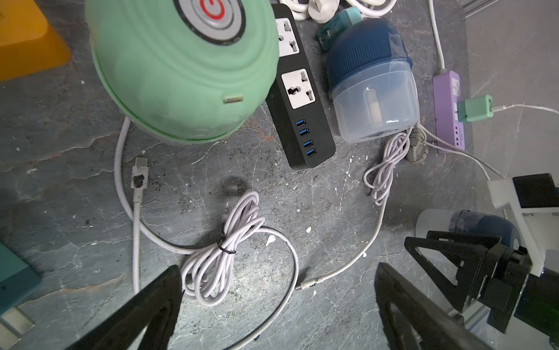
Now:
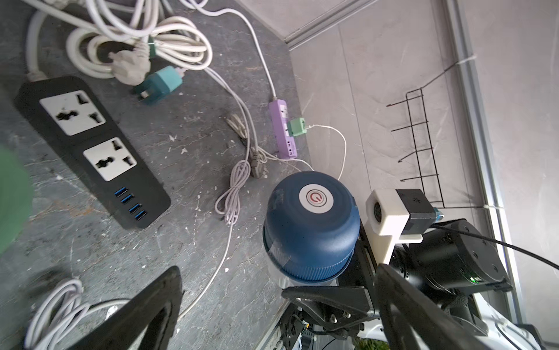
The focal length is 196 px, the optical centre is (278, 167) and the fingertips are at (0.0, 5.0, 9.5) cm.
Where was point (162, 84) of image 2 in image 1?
[347, 20]
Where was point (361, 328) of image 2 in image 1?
out of view
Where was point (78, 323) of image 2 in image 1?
[251, 235]
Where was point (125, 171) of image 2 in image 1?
[306, 104]
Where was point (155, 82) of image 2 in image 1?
[342, 19]
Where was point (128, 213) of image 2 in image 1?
[302, 147]
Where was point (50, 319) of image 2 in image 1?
[240, 218]
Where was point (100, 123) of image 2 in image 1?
[296, 52]
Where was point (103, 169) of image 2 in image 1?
[292, 97]
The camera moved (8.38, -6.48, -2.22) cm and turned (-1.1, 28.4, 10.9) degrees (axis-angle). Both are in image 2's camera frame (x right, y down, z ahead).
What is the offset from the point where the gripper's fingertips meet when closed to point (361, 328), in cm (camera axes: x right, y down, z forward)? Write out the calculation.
Match in image 1: out of view, so can't triangulate
Depth ≈ 25.0 cm
Right of the camera ≈ 10.6 cm
Down from the camera ≈ 19.3 cm
Offset = (right, down, depth) - fingertips = (10.6, 19.3, 25.0) - (0.0, 5.0, 9.5) = (10.6, 14.3, 15.5) cm
Would closing now pinch that exact spot? no
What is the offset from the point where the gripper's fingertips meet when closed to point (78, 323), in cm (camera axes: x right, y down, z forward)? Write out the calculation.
Match in image 1: (251, 235)
Lens distortion: small
Corrected for the turn = (251, 235) rotated by (1.1, -28.4, -10.9) degrees = (153, 259)
Disparity in x = 153 - 78 = 75 px
Pixels from centre = 153 - 278 = -125 px
Depth = (focal length · move right - pixels from centre · move ahead) / disparity = (196 · 8.38 - (-125) · (-2.22)) / 75 = (1642.48 - 277.5) / 75 = 1364.98 / 75 = 18.2 cm
Right of the camera ≈ -18.7 cm
Down from the camera ≈ 13.6 cm
Offset = (right, down, depth) - fingertips = (-18.7, 13.6, 18.2) - (0.0, 5.0, 9.5) = (-18.7, 8.6, 8.7) cm
Would closing now pinch that exact spot? no
